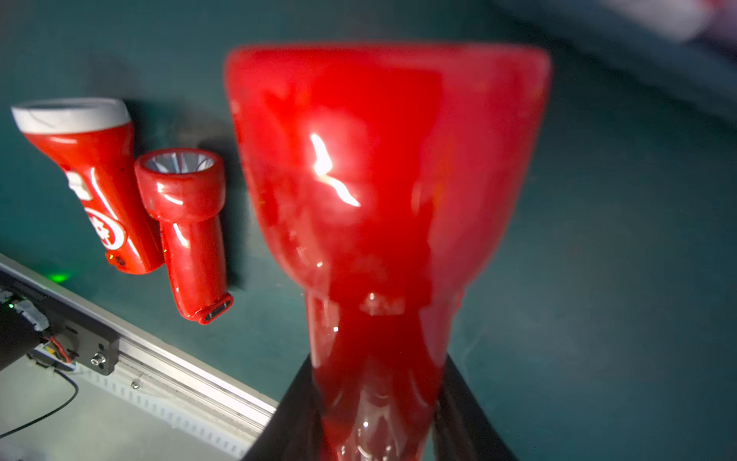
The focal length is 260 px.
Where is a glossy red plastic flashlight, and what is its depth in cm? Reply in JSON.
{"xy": [180, 175], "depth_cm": 14.8}
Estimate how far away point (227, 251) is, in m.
0.211
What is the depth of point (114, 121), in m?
0.157
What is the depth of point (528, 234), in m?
0.166
